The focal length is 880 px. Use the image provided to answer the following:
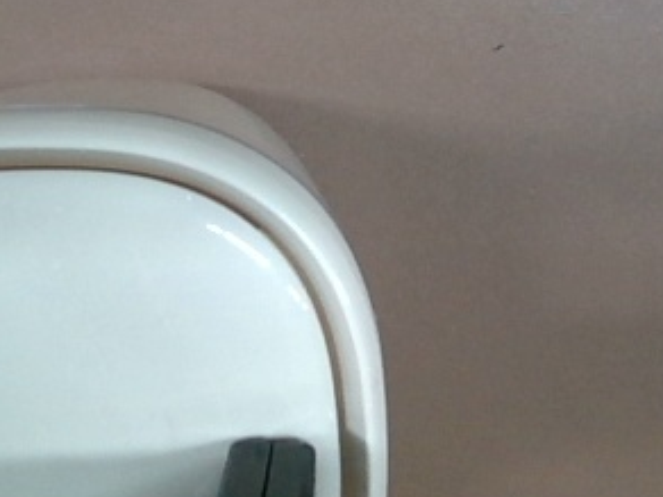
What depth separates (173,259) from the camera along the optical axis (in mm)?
137

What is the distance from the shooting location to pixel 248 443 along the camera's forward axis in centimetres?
15.3

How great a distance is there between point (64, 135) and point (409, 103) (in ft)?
0.499

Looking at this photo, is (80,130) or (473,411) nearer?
(80,130)

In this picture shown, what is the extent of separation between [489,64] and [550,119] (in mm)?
27

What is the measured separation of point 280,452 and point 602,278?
0.175 m

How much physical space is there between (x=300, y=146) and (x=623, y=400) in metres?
0.142

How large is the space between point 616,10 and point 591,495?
6.61 inches

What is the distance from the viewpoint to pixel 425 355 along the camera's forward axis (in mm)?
294

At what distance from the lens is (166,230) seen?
5.33 inches

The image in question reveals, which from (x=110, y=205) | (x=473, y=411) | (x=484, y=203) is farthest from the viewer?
(x=473, y=411)

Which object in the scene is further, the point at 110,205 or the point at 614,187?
the point at 614,187

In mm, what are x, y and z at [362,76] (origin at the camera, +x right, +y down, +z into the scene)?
(9, -53, 266)

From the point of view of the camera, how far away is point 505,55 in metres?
0.268

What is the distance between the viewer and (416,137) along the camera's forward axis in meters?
0.273

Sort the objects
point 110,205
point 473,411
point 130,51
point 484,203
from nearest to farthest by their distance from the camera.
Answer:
point 110,205 < point 130,51 < point 484,203 < point 473,411

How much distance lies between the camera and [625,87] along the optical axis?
0.274m

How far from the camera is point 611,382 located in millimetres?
303

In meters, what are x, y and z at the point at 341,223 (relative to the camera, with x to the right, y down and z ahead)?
(0.003, -0.008, 0.279)

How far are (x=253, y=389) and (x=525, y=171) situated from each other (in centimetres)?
16.0

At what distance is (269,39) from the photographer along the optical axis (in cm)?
26.1

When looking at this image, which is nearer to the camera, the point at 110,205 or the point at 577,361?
the point at 110,205

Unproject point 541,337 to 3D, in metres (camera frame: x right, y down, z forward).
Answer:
(0.070, 0.029, 0.296)
